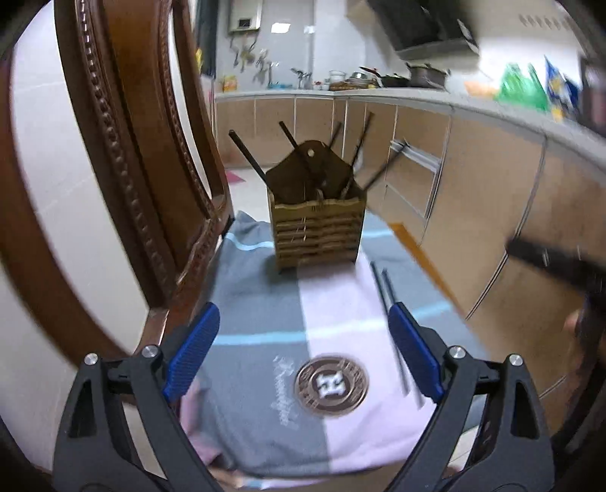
camera distance: the spot at pixel (x=413, y=391) less than the spot at pixel (x=400, y=270)? Answer: Yes
How far off is the spot at pixel (x=330, y=215) from whoever took this picture? No need to be exact. Say it as you would aloud. Answer: Thirty-four centimetres
Depth estimate for the spot at pixel (x=201, y=229), please. No need to be exact. Say it as you would aloud. Answer: Thirty-one centimetres
The spot at pixel (x=431, y=140) or the spot at pixel (x=281, y=220): which one is nearer the camera? Answer: The spot at pixel (x=281, y=220)
Depth of the spot at pixel (x=176, y=250) from the viewer? No need to be exact. Say it as you would aloud. Answer: Twenty-four centimetres
How far is the spot at pixel (x=281, y=220) located from the spot at pixel (x=413, y=391)? No need to be exact. Say it as you would aloud. Answer: Twenty-eight centimetres
